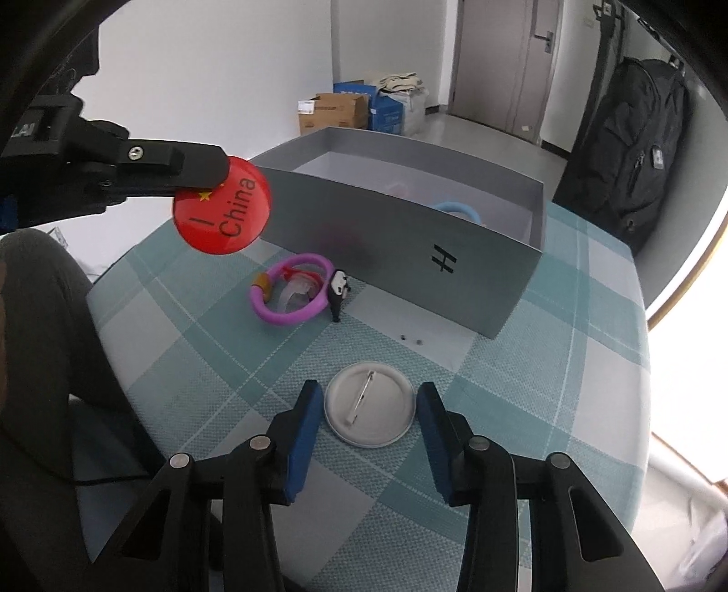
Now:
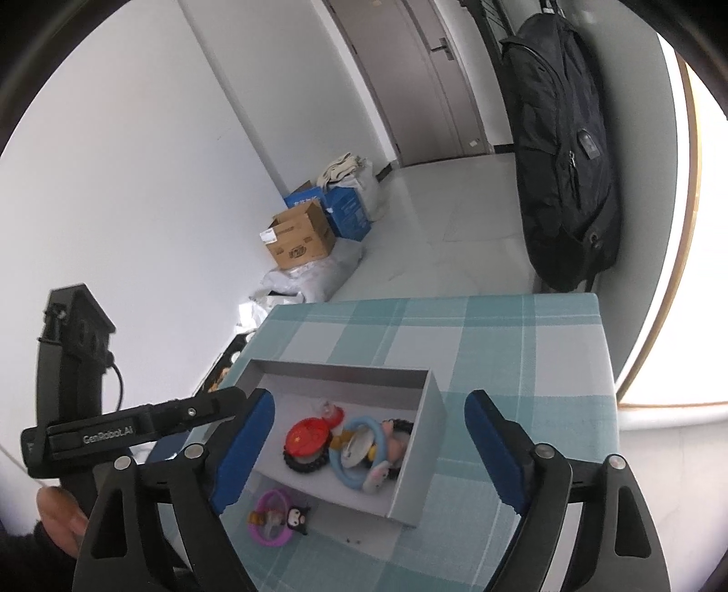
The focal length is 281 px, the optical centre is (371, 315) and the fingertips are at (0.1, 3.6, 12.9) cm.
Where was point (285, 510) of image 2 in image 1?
[328, 270]
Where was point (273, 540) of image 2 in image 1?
[287, 314]
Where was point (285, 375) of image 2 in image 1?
[357, 156]
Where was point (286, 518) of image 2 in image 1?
[327, 282]
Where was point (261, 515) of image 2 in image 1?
[274, 283]
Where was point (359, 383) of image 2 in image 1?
[453, 180]
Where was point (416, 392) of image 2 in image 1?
[523, 211]
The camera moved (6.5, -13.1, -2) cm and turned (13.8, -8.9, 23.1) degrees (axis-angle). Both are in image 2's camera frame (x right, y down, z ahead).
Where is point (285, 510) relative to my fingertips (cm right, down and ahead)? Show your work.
Same point in image 1: (328, 270)
Lens distortion: too large to triangulate
Depth: about 17.2 cm
Right of the camera: about -6.7 cm
Down from the camera: about 15.1 cm
Offset = (right, down, depth) - fingertips = (-6.7, 15.1, 17.2) - (0.1, 3.6, 12.9) = (-6.8, 11.5, 4.3) cm
If I closed now, would that point be between the fingertips? no
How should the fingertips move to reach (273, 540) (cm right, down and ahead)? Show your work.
Same point in image 1: (287, 314)
Lens distortion: too large to triangulate
Depth: about 15.5 cm
Right of the camera: about -7.6 cm
Down from the camera: about 17.4 cm
Offset = (right, down, depth) - fingertips = (-7.6, 17.4, 15.5) - (0.1, 3.6, 12.9) = (-7.7, 13.8, 2.6) cm
If I closed now, would that point be between the fingertips? no
